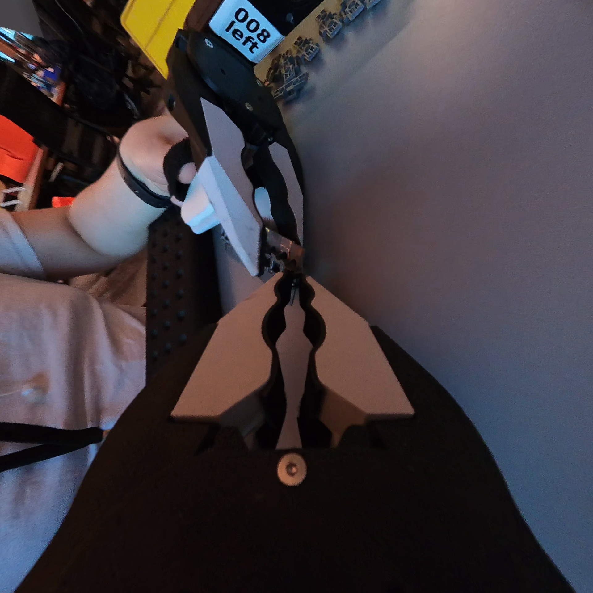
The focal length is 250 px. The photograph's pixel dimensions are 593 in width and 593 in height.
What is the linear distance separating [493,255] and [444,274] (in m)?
0.021

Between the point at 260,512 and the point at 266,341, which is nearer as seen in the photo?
the point at 260,512

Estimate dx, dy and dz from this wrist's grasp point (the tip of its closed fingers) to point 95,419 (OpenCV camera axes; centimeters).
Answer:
(-20.3, 13.9, 10.0)

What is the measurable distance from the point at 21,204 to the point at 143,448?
9.272 feet

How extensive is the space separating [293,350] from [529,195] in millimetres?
145

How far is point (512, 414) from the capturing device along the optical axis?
10.0 centimetres

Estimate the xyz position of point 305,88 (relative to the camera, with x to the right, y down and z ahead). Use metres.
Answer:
(0.008, -0.181, 0.217)

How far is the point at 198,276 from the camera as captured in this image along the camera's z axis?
224 millimetres

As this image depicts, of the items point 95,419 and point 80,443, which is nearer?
point 80,443

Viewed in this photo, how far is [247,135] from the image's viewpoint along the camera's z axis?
0.580ft

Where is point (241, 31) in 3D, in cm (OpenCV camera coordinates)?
(-3.5, -17.0, 16.0)

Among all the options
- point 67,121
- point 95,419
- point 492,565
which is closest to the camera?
point 492,565

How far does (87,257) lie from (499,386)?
0.473m

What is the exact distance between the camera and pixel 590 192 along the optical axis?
0.100 meters

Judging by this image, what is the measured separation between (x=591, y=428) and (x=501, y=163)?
0.115m

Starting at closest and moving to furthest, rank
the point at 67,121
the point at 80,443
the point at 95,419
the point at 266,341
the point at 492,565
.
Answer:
1. the point at 492,565
2. the point at 266,341
3. the point at 80,443
4. the point at 95,419
5. the point at 67,121

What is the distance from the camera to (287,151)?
18.8 centimetres

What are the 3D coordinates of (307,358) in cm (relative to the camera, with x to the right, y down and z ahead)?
(0.7, 4.0, 16.1)

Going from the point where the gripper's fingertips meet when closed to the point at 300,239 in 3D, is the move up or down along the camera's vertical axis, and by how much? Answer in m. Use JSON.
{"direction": "up", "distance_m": 0.022}

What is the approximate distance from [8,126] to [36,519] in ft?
9.846

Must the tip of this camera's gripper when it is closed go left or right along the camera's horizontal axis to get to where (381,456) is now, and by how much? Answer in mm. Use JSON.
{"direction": "right", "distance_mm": 19}

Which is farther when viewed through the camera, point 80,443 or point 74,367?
point 74,367

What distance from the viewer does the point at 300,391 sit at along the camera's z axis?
159 mm

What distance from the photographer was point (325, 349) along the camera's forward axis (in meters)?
0.083

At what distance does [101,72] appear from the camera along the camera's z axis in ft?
7.747

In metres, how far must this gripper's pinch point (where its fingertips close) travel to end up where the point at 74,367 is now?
0.269

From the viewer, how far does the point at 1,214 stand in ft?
1.003
